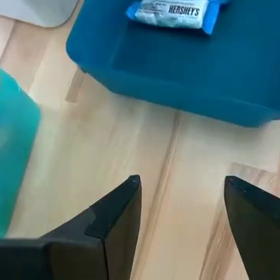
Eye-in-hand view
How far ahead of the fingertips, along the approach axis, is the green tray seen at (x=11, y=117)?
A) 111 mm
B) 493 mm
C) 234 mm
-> A
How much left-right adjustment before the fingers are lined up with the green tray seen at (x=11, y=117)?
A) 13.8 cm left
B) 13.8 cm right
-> A
